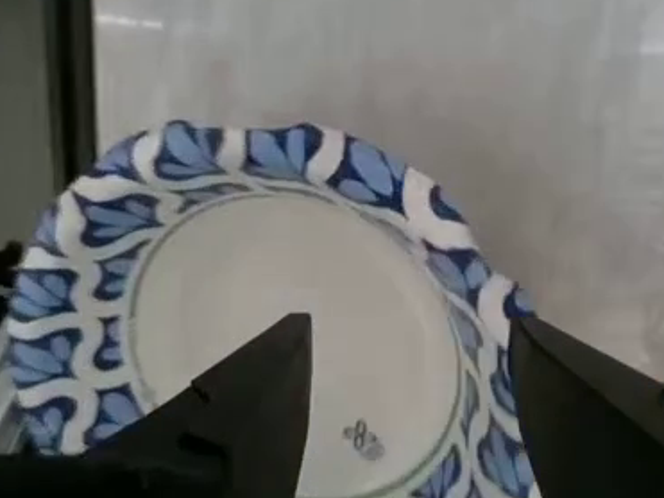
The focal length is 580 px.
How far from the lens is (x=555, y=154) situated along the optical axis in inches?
6.71

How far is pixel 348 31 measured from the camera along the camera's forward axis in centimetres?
17.9

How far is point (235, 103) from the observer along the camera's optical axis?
193mm

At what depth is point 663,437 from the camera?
0.061 metres

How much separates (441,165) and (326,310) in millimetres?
60

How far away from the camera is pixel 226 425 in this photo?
0.209 feet

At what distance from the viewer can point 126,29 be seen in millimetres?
198

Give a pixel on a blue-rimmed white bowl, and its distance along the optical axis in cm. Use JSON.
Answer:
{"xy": [258, 274], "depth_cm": 19.1}

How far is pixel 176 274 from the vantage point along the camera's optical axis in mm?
188

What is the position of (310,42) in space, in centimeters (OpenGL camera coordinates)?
(-0.7, 6.6, -18.3)

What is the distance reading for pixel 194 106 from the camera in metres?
0.197

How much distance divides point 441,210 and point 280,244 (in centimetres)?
7.1

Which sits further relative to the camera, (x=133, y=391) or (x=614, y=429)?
(x=133, y=391)

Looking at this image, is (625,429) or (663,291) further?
(663,291)

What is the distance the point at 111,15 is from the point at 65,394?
12.7 cm

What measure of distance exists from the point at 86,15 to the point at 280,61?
7.0 centimetres

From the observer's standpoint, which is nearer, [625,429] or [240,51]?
[625,429]

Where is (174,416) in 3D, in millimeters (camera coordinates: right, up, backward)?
(-18, -19, -67)
